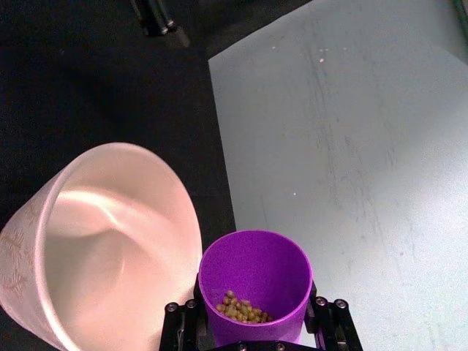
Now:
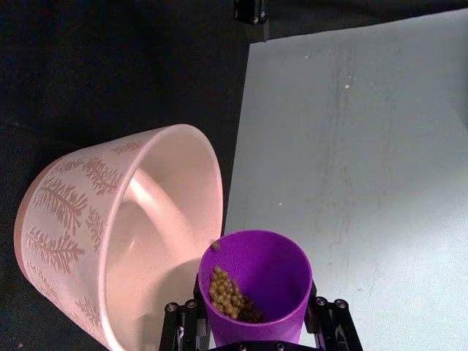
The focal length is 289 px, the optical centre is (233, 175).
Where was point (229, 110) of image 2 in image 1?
[202, 119]
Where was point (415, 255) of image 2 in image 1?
[448, 202]
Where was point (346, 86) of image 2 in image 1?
[321, 60]
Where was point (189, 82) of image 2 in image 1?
[146, 106]
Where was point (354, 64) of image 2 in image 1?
[321, 37]
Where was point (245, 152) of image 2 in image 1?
[245, 156]
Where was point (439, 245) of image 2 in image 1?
out of view
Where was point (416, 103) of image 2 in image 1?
[395, 51]
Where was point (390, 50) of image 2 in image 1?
[351, 11]
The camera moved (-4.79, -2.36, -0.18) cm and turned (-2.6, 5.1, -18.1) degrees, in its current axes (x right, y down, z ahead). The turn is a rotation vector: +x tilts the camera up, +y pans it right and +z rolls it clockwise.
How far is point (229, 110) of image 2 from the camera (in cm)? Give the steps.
In image 1: (202, 119)
Lens distortion: small
Without the rotation = (202, 119) rotated by (2.6, -5.1, 18.1) degrees = (197, 94)
Parallax in x = 197 - 229 = -32 px
Pixels from centre = 197 - 233 = -36 px
Depth = (focal length · move right - pixels from centre · move ahead) / parallax = (289 · (-4.79) - (-36) · (-0.18)) / (-32) = (-1384.31 - 6.48) / (-32) = -1390.79 / (-32) = 43.5 cm
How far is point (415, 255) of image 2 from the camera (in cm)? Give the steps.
In image 1: (448, 202)
Lens distortion: small
Without the rotation = (448, 202) rotated by (2.6, -5.1, 18.1) degrees = (394, 245)
Parallax in x = 394 - 415 = -21 px
Pixels from centre = 394 - 233 = 161 px
Depth = (focal length · move right - pixels from centre · move ahead) / parallax = (289 · (-4.79) - 161 · (-0.18)) / (-21) = (-1384.31 - (-28.98)) / (-21) = -1355.33 / (-21) = 64.5 cm
